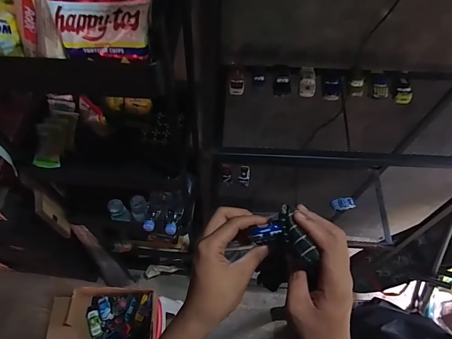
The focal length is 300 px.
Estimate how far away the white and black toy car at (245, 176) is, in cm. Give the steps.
Edge pixels: (246, 165), (243, 186)
Physical size ~ 6.9 cm
Size in pixels = sqrt((246 - 243)**2 + (186 - 165)**2) = 21 px
Depth = focal length * physical size / size in pixels = 300 * 6.9 / 21 = 98.6 cm
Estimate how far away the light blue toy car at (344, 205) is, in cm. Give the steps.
Edge pixels: (331, 207), (355, 202)
Physical size ~ 7.8 cm
Size in pixels = sqrt((355 - 331)**2 + (207 - 202)**2) = 25 px
Depth = focal length * physical size / size in pixels = 300 * 7.8 / 25 = 93.6 cm
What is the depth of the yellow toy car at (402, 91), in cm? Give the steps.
Edge pixels: (403, 77), (403, 105)
Physical size ~ 5.9 cm
Size in pixels = 105 - 77 = 28 px
Depth = focal length * physical size / size in pixels = 300 * 5.9 / 28 = 63.2 cm
